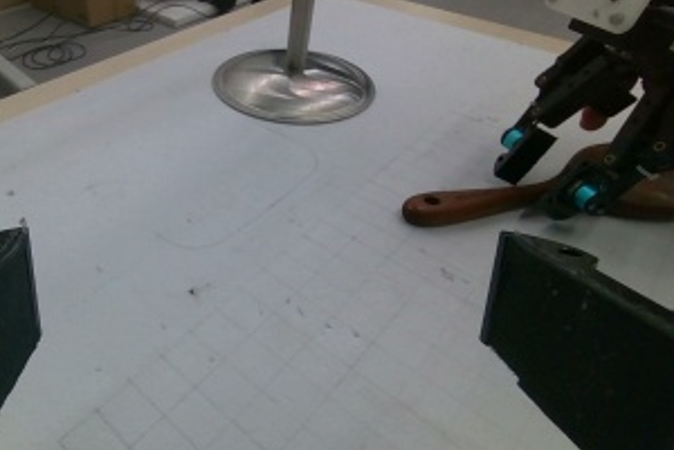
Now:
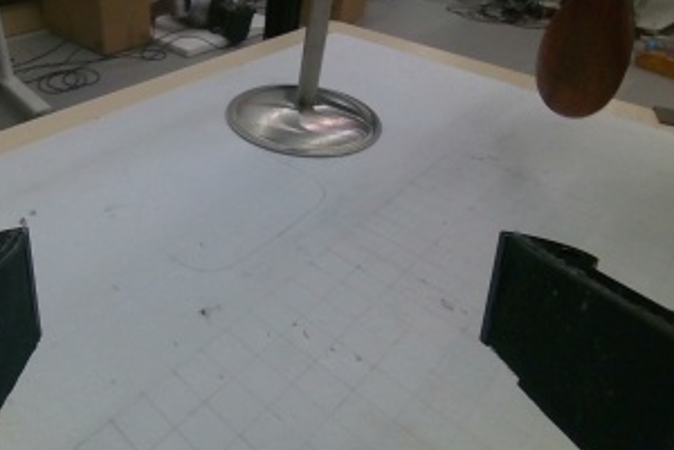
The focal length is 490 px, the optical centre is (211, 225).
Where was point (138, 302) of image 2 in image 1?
[123, 284]
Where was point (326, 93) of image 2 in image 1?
[318, 57]
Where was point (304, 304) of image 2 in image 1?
[298, 280]
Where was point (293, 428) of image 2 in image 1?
[288, 411]
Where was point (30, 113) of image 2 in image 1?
[14, 90]
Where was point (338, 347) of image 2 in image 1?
[334, 323]
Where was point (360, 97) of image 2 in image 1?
[353, 60]
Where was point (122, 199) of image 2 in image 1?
[105, 175]
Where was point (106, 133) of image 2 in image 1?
[87, 107]
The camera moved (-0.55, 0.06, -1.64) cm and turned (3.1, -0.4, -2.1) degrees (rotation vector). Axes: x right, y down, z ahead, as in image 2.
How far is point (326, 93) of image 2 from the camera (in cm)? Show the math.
Match in image 1: (318, 57)
Lens distortion: small
Corrected for the turn = (318, 57) rotated by (-3.1, 0.4, 2.1) degrees = (325, 90)
Parallax in y = 90 − 93 = -3 px, too small to triangulate
Depth ≈ 51.1 cm
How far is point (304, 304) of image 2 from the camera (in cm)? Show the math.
Match in image 1: (298, 280)
Lens distortion: small
Corrected for the turn = (298, 280) rotated by (-3.1, 0.4, 2.1) degrees = (300, 310)
Parallax in y = 310 − 304 = 6 px, too small to triangulate
Depth ≈ 29.4 cm
